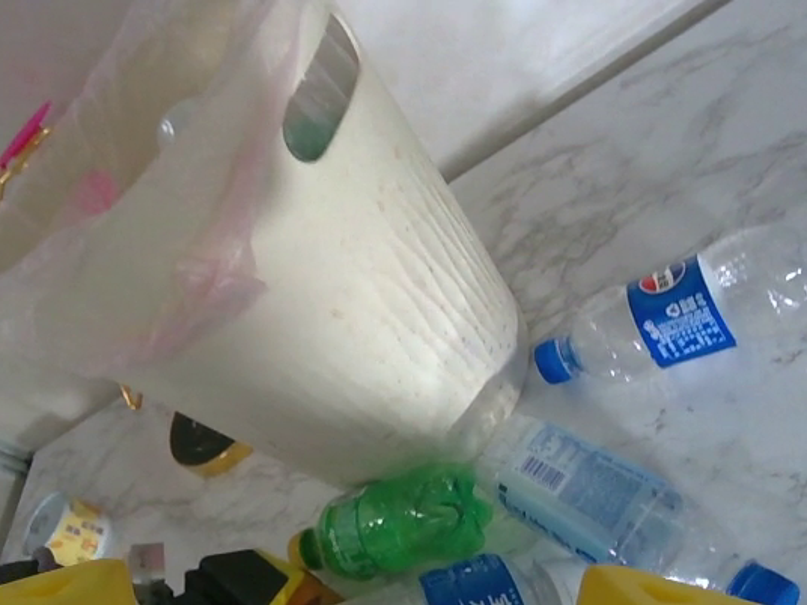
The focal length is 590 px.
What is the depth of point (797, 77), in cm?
42.8
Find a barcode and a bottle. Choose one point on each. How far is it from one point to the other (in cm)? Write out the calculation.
Barcode: pixel (538, 470), depth ~ 32.9 cm
Bottle: pixel (746, 289), depth ~ 31.4 cm
Difference across the image ~ 14.6 cm
Depth difference = 32.9 - 31.4 = 1.5 cm
Straight-line distance = sqrt(difference across the image**2 + depth difference**2) = sqrt(14.6**2 + 1.5**2) = 14.7 cm
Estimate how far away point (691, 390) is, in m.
0.357
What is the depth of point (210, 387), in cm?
31.5
